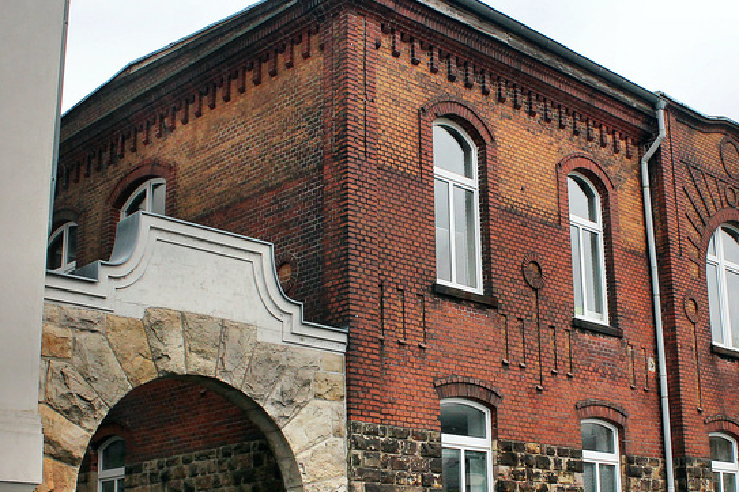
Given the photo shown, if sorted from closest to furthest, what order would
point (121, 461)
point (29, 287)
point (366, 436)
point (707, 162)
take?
point (29, 287) < point (366, 436) < point (121, 461) < point (707, 162)

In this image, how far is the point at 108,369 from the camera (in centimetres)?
1099

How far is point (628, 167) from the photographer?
18709 millimetres

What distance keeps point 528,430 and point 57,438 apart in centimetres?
707

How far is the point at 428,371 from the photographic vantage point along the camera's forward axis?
1405 cm

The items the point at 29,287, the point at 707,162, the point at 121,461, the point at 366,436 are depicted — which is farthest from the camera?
the point at 707,162

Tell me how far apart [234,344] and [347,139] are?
3.28 m

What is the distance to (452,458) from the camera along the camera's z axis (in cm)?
1424

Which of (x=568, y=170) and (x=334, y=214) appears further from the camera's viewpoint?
(x=568, y=170)

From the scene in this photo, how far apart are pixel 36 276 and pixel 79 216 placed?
9793 mm

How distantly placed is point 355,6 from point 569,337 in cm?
580

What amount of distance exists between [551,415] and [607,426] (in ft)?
5.49

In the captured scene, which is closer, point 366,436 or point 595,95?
point 366,436

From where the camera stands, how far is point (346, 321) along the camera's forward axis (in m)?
13.4

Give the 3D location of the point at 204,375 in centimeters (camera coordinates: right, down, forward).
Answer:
(-174, 138, 1179)

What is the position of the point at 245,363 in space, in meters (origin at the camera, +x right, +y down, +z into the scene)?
(-1.35, 1.30, 12.18)

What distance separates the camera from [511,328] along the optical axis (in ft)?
50.7

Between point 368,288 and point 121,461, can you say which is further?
point 121,461

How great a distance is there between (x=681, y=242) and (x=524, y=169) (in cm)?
395

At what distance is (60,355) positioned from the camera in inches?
420

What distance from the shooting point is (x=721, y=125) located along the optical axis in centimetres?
2062

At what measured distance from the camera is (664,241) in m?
18.6

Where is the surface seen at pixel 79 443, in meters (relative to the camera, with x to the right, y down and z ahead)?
(-2.71, 1.86, 10.46)
